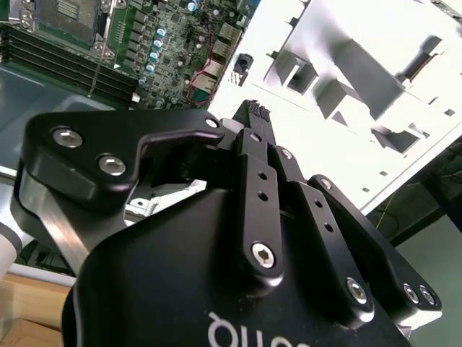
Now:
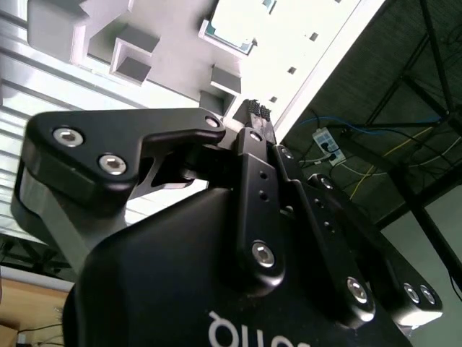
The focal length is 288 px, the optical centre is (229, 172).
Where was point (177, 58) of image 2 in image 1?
[364, 106]
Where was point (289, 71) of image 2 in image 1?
[446, 114]
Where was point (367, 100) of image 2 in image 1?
hidden
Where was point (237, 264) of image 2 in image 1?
on the gripper
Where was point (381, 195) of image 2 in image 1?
[412, 204]
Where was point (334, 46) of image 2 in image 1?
out of view
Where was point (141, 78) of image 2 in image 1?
[343, 124]
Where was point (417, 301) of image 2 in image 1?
on the gripper
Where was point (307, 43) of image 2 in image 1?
out of view
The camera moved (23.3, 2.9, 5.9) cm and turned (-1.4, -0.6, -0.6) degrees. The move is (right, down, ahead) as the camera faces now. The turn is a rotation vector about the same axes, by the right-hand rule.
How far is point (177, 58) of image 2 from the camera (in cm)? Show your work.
Same point in image 1: (364, 106)
Lens distortion: small
Without the rotation = (364, 106) rotated by (1.4, 0.6, 0.6) degrees = (369, 100)
Shift in x = 369 − 177 = 192 px
Pixels from centre = 369 − 229 = 140 px
Depth = (focal length × move right − pixels from centre × move ahead) ÷ shift = (288 × 23.3 − 140 × 5.9) ÷ 192 = (6710.4 − 826) ÷ 192 = 5884.4 ÷ 192 = 30.6 cm
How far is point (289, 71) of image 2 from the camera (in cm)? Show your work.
Same point in image 1: (446, 114)
Lens distortion: small
Without the rotation = (446, 114) rotated by (1.4, 0.6, 0.6) degrees = (453, 108)
Shift in x = 453 − 289 = 164 px
Pixels from centre = 453 − 229 = 224 px
Depth = (focal length × move right − pixels from centre × move ahead) ÷ shift = (288 × 23.3 − 224 × 5.9) ÷ 164 = (6710.4 − 1321.6) ÷ 164 = 5388.8 ÷ 164 = 32.9 cm
